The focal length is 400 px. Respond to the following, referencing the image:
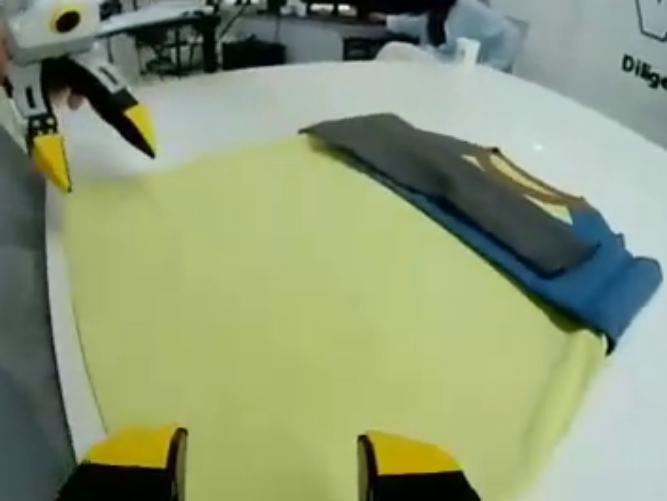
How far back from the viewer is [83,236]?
0.814ft

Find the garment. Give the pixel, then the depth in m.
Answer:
(487,194), 0.327 m

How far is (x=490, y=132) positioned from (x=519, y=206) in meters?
0.231

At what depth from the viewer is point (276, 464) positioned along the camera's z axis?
142 mm

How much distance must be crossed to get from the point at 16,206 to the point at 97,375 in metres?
0.196

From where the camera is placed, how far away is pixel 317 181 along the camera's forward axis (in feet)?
1.111

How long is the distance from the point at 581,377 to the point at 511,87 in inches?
34.28

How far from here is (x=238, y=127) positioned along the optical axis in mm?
442

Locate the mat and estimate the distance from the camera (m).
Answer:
(300, 307), 0.215 m

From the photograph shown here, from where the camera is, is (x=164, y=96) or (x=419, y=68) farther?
(x=419, y=68)

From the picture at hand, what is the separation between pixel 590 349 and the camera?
192mm

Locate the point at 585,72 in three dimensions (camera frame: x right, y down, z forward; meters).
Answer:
(1.673, -1.109, 2.011)

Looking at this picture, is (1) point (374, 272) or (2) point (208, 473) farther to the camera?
(1) point (374, 272)

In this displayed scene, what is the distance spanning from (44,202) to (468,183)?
0.389 meters

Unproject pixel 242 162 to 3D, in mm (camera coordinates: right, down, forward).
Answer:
(-84, -82, 360)

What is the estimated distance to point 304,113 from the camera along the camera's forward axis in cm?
49.6

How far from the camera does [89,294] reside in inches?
8.03

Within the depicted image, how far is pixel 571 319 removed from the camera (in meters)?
0.220

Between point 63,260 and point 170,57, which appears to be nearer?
point 63,260
